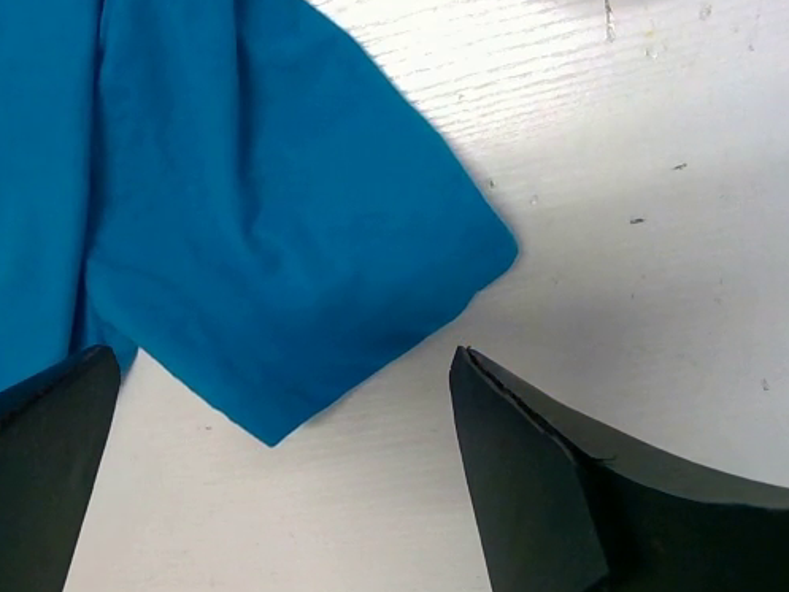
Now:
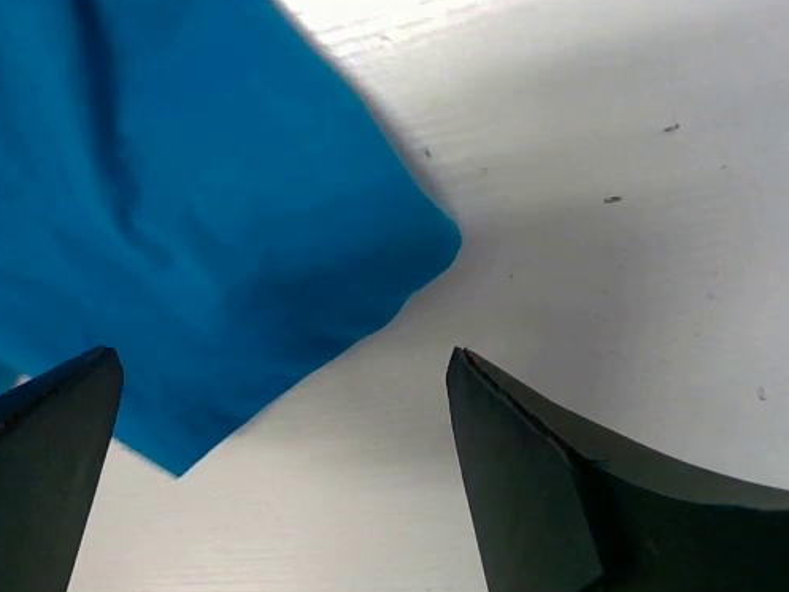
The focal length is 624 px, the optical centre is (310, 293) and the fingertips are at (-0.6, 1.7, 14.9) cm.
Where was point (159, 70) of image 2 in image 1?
[290, 114]
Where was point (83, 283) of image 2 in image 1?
[202, 282]
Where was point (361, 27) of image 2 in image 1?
[443, 87]
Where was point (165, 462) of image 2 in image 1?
[262, 435]
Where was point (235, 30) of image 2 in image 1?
[349, 88]
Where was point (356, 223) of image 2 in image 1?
[433, 235]
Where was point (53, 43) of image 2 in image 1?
[219, 89]
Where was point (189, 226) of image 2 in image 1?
[297, 236]
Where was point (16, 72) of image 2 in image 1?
[185, 110]
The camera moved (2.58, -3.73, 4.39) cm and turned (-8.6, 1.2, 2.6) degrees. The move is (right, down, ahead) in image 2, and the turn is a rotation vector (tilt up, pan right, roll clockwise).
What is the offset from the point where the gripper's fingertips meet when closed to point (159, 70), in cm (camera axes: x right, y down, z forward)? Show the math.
Same point in image 1: (290, 114)
Lens distortion: small
Without the rotation = (290, 114) rotated by (8.6, -1.2, -2.6) degrees = (265, 8)
Shift in x = 265 - 159 = 106 px
Pixels from centre = 265 - 310 = -45 px
Depth = (focal length * move right - pixels from centre * move ahead) / shift = (624 * 2.58 - (-45) * 4.39) / 106 = (1609.92 - (-197.55)) / 106 = 1807.47 / 106 = 17.1 cm
Right of the camera = (x - centre x) * depth / focal length = (159 - 310) * 17.1 / 624 = -4.1 cm
Down from the camera = (y - centre y) * depth / focal length = (70 - 293) * 17.1 / 624 = -6.1 cm
From the fingertips = (right, down, depth) - fingertips = (-4.1, -6.1, 17.1) - (-0.6, 1.7, 14.9) = (-3.5, -7.8, 2.2) cm
Between the fingers? no
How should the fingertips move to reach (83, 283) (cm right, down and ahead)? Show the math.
Same point in image 1: (202, 282)
Lens distortion: small
Without the rotation = (202, 282) rotated by (8.6, -1.2, -2.6) degrees = (184, 192)
Shift in x = 184 - 83 = 101 px
Pixels from centre = 184 - 310 = -126 px
Depth = (focal length * move right - pixels from centre * move ahead) / shift = (624 * 2.58 - (-126) * 4.39) / 101 = (1609.92 - (-553.14)) / 101 = 2163.06 / 101 = 21.4 cm
Right of the camera = (x - centre x) * depth / focal length = (83 - 310) * 21.4 / 624 = -7.8 cm
Down from the camera = (y - centre y) * depth / focal length = (283 - 293) * 21.4 / 624 = -0.3 cm
From the fingertips = (right, down, depth) - fingertips = (-7.8, -0.3, 21.4) - (-0.6, 1.7, 14.9) = (-7.2, -2.0, 6.5) cm
Between the fingers? no
